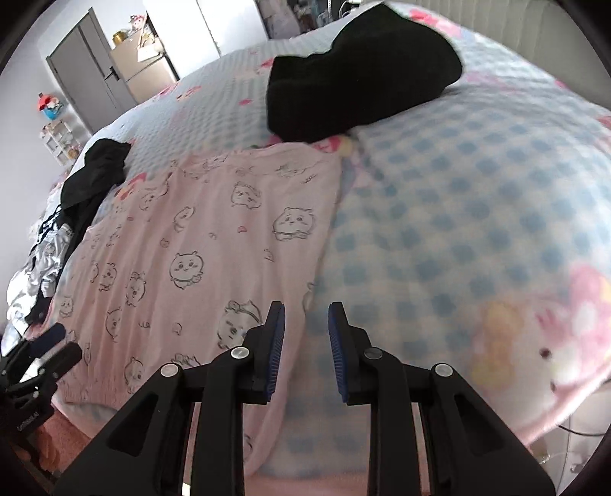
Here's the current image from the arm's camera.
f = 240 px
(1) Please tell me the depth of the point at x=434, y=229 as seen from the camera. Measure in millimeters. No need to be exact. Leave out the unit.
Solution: 157
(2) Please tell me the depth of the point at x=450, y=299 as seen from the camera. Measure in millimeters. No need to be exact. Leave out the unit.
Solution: 129
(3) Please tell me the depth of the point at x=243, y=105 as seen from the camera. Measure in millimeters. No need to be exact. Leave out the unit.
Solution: 417
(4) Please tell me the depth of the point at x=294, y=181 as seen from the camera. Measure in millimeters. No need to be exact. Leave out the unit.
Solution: 244
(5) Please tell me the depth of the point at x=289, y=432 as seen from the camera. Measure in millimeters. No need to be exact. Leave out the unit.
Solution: 119
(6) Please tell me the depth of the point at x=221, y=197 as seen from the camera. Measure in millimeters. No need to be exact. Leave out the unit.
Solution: 258
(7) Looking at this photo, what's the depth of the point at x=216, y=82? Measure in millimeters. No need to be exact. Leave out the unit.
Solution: 631
